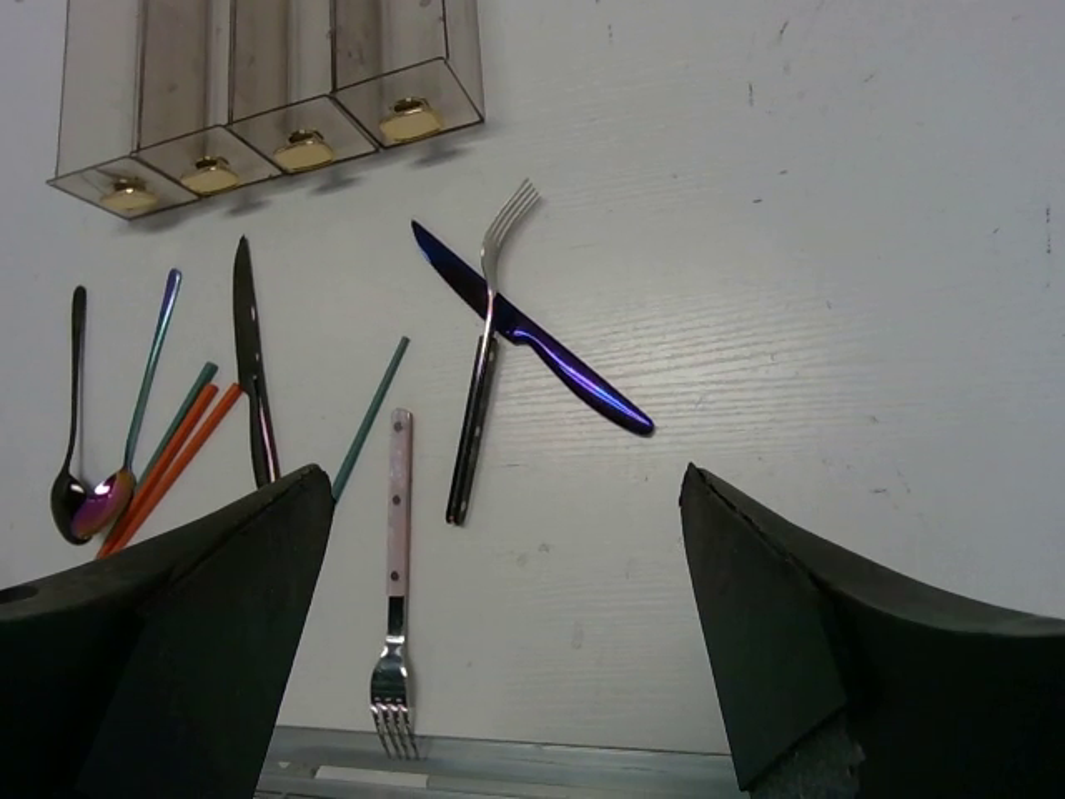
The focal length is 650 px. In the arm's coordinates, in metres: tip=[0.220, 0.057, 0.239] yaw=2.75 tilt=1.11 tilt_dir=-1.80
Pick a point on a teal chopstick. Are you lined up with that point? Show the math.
Teal chopstick: pixel (401, 348)
Where the gripper would land, going straight down: (652, 518)
Gap right in the picture ≈ -0.158 m
Gap up in the picture ≈ 0.110 m
Picture right, in the arm's axes = (cos(yaw), sin(yaw)) = (cos(2.75), sin(2.75)) = (-0.924, 0.382)
Picture up, in the arm's axes = (-sin(yaw), cos(yaw)) = (-0.382, -0.924)
Move = gap right · picture right + gap up · picture up = -0.158 · (-0.924, 0.382) + 0.110 · (-0.382, -0.924) = (0.104, -0.162) m
Target = tip + move = (0.220, 0.057) + (0.104, -0.162) = (0.324, -0.105) m
Length of the move = √(0.104² + (-0.162)²) = 0.193 m
Lined up (within 0.02 m)? 0.193 ≥ 0.02, so no
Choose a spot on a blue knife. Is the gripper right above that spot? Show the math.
Blue knife: pixel (516, 325)
Where the gripper would land, going straight down: (652, 518)
Gap right in the picture ≈ -0.079 m
Gap up in the picture ≈ 0.118 m
Picture right, in the arm's axes = (cos(yaw), sin(yaw)) = (cos(2.75), sin(2.75)) = (-0.924, 0.382)
Picture up, in the arm's axes = (-sin(yaw), cos(yaw)) = (-0.382, -0.924)
Move = gap right · picture right + gap up · picture up = -0.079 · (-0.924, 0.382) + 0.118 · (-0.382, -0.924) = (0.028, -0.139) m
Target = tip + move = (0.220, 0.057) + (0.028, -0.139) = (0.248, -0.082) m
Length of the move = √(0.028² + (-0.139)²) = 0.142 m
Lined up (within 0.02 m)? 0.142 ≥ 0.02, so no
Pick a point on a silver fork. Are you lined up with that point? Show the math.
Silver fork: pixel (390, 681)
Where the gripper would land, going straight down: (652, 518)
Gap right in the picture ≈ -0.158 m
Gap up in the picture ≈ -0.096 m
Picture right, in the arm's axes = (cos(yaw), sin(yaw)) = (cos(2.75), sin(2.75)) = (-0.924, 0.382)
Picture up, in the arm's axes = (-sin(yaw), cos(yaw)) = (-0.382, -0.924)
Move = gap right · picture right + gap up · picture up = -0.158 · (-0.924, 0.382) + (-0.096) · (-0.382, -0.924) = (0.183, 0.028) m
Target = tip + move = (0.220, 0.057) + (0.183, 0.028) = (0.403, 0.085) m
Length of the move = √(0.183² + 0.028²) = 0.185 m
Lined up (within 0.02 m)? 0.185 ≥ 0.02, so no
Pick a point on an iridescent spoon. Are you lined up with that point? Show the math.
Iridescent spoon: pixel (112, 495)
Where the gripper would land, going straight down: (652, 518)
Gap right in the picture ≈ -0.383 m
Gap up in the picture ≈ 0.017 m
Picture right, in the arm's axes = (cos(yaw), sin(yaw)) = (cos(2.75), sin(2.75)) = (-0.924, 0.382)
Picture up, in the arm's axes = (-sin(yaw), cos(yaw)) = (-0.382, -0.924)
Move = gap right · picture right + gap up · picture up = -0.383 · (-0.924, 0.382) + 0.017 · (-0.382, -0.924) = (0.347, -0.162) m
Target = tip + move = (0.220, 0.057) + (0.347, -0.162) = (0.567, -0.105) m
Length of the move = √(0.347² + (-0.162)²) = 0.383 m
Lined up (within 0.02 m)? 0.383 ≥ 0.02, so no
